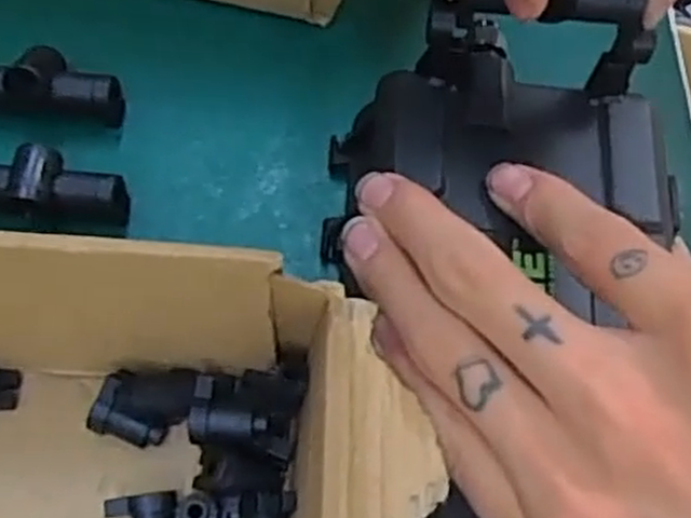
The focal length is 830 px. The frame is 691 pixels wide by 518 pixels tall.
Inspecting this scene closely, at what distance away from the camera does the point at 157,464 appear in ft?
0.747

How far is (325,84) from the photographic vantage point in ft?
0.939

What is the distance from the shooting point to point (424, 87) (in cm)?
24.6

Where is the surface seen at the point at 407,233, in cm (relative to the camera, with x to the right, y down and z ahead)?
(1.5, -0.6, 20.3)

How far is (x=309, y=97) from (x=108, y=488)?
0.463 feet

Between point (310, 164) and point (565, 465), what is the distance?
0.468 ft

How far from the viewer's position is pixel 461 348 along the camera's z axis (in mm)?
182

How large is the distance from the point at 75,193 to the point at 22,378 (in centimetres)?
5.6

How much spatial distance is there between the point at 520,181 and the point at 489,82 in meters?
0.041

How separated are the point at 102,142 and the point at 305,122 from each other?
0.220ft

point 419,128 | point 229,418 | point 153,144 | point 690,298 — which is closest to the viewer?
point 690,298

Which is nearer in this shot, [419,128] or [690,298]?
[690,298]

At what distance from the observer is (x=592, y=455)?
16.2 centimetres

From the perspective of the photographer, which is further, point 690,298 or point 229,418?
point 229,418

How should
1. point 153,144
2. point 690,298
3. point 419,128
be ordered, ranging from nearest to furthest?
point 690,298, point 419,128, point 153,144

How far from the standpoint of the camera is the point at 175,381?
0.224m

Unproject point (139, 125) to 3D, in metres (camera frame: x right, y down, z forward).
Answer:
(-0.069, -0.045, 0.279)

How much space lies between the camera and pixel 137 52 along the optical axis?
29.2 cm

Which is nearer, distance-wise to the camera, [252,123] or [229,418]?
[229,418]

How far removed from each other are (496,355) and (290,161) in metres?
0.120

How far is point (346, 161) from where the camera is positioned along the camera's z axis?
0.873 ft

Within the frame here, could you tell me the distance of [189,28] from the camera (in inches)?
11.67

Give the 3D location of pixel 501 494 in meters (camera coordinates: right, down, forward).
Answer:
(0.034, 0.051, 0.177)
